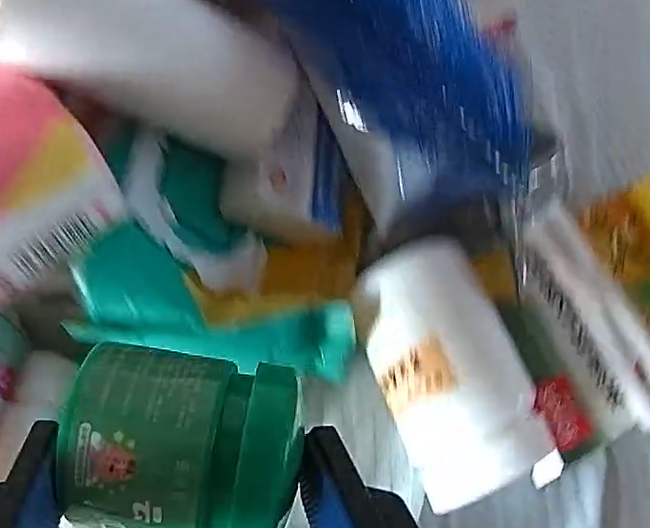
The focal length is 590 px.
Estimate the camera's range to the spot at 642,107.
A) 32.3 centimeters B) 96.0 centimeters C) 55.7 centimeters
A

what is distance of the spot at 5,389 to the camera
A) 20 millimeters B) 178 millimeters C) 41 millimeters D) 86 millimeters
B

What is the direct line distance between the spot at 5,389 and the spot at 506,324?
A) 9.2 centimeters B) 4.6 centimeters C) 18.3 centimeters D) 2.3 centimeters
C

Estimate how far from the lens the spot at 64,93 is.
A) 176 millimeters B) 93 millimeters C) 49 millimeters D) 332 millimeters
A

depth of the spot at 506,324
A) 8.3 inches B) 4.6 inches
A

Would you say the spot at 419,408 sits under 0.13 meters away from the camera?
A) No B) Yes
A

